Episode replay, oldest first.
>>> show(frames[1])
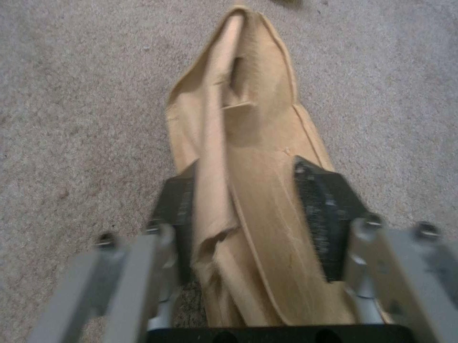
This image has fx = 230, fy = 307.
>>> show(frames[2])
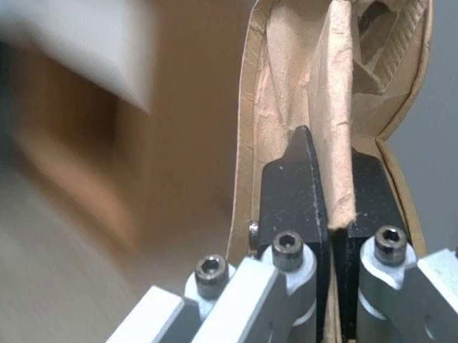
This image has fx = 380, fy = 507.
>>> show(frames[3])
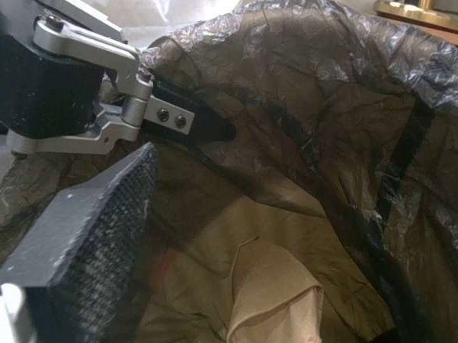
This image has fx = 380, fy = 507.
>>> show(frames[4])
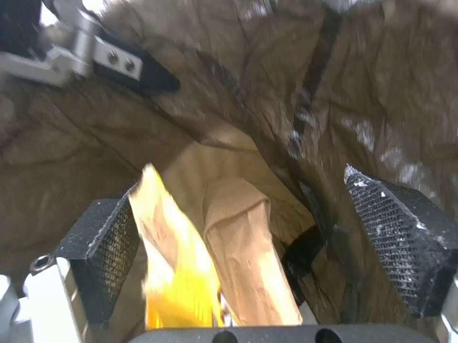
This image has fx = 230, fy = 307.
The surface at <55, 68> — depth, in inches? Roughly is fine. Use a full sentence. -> The z-distance from the camera to the surface at <55, 68> is 5 inches.
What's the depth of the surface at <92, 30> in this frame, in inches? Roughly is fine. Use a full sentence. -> The range from the camera to the surface at <92, 30> is 5 inches.
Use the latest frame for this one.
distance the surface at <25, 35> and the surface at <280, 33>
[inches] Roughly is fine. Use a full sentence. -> Taking depth into account, the surface at <25, 35> and the surface at <280, 33> are 6 inches apart.
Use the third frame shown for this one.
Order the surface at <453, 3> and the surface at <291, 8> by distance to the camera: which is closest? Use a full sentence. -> Between the surface at <291, 8> and the surface at <453, 3>, the nearer to the camera turns out to be the surface at <291, 8>.
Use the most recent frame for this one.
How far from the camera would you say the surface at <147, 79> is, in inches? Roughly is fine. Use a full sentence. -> The range from the camera to the surface at <147, 79> is 6 inches.
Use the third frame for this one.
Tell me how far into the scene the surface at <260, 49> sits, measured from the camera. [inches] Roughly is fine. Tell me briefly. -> The surface at <260, 49> is at a depth of 8 inches.
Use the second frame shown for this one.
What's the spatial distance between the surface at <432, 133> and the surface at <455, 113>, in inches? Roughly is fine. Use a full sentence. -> The straight-line distance between the surface at <432, 133> and the surface at <455, 113> is 2 inches.
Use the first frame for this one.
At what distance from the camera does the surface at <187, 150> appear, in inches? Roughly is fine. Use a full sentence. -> From where the picture was taken, the surface at <187, 150> is about 5 inches away.
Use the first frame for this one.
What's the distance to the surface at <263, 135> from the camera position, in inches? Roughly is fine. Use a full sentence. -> From where the picture was taken, the surface at <263, 135> is about 6 inches away.
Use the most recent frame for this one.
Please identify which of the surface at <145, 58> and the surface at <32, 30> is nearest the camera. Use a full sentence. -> Comparing the surface at <145, 58> with the surface at <32, 30>, the nearer to the camera is the surface at <32, 30>.
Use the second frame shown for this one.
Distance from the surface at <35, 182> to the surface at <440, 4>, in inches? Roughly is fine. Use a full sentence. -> The straight-line distance between the surface at <440, 4> and the surface at <35, 182> is 34 inches.
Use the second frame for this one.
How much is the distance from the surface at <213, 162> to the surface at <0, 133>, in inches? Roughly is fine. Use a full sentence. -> Measured in 3D, the distance from the surface at <213, 162> to the surface at <0, 133> is 20 inches.
